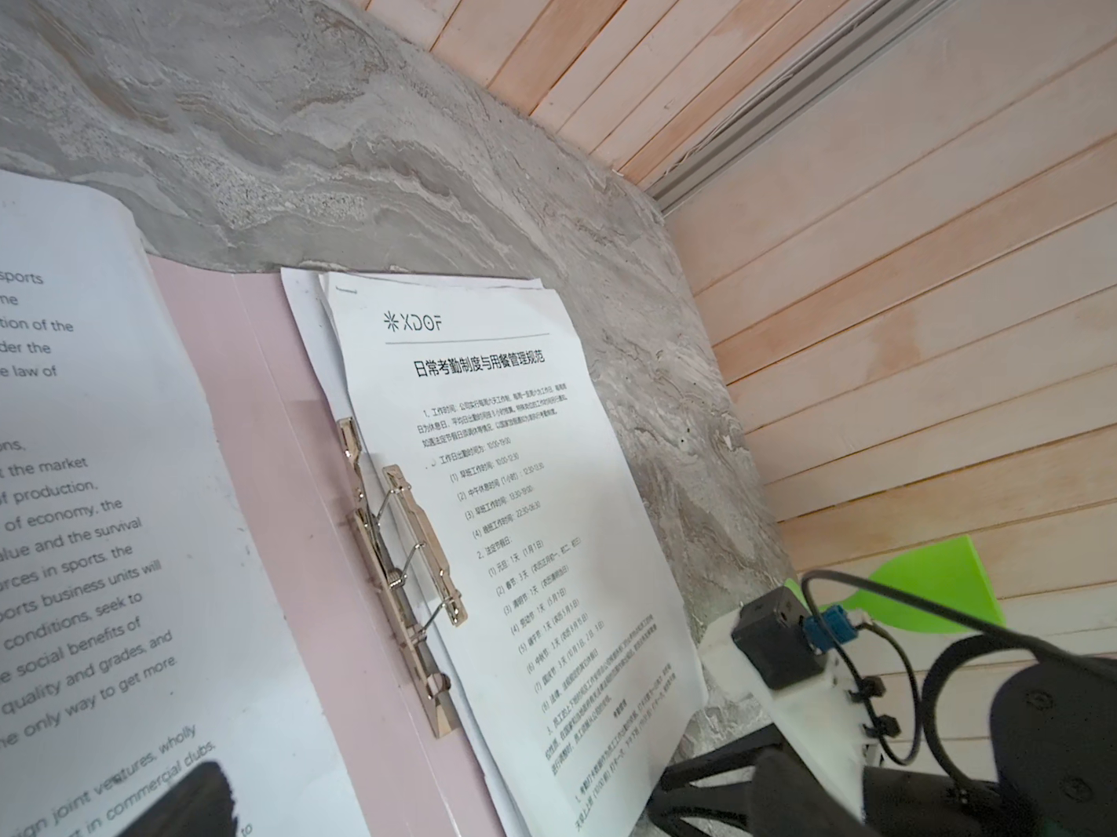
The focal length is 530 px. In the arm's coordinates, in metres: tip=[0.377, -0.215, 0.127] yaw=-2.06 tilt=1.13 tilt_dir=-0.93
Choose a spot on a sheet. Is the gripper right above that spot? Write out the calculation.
Sheet: pixel (469, 387)
Where the gripper would land: (245, 794)
Offset right in the image ≈ 0.085 m
Offset up in the image ≈ 0.192 m
Image right, in the arm's axes = (cos(yaw), sin(yaw)) = (cos(-2.06), sin(-2.06)) = (-0.470, -0.883)
Image up, in the arm's axes = (-sin(yaw), cos(yaw)) = (0.883, -0.470)
Move = offset right × image right + offset up × image up = 0.085 × (-0.470, -0.883) + 0.192 × (0.883, -0.470) = (0.130, -0.165) m
Target = tip + move = (0.377, -0.215) + (0.130, -0.165) = (0.507, -0.380) m
Length of the move = √(0.130² + (-0.165)²) = 0.210 m
Lined up (within 0.02 m)? 0.210 ≥ 0.02, so no
